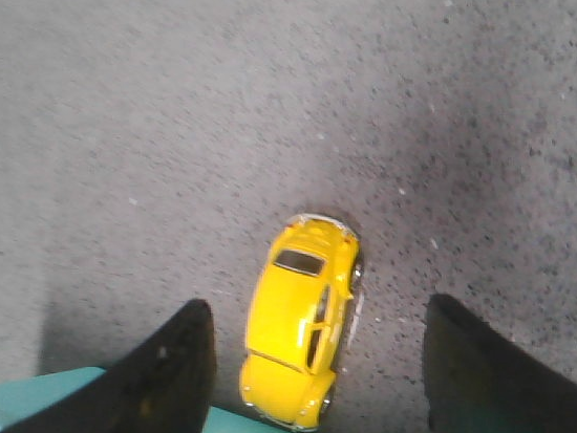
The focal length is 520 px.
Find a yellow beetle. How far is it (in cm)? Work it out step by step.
Pixel: (310, 279)
Edge pixels: (272, 420), (327, 217)
Size in the image = √((327 - 272)² + (420 - 217)²) = 210 px
Real size ≈ 10.7 cm
Depth = focal length · real size / size in the image = 520 · 10.7 / 210 = 26.5 cm
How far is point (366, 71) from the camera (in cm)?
27.5
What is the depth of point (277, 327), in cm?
24.3
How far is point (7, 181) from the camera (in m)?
0.395
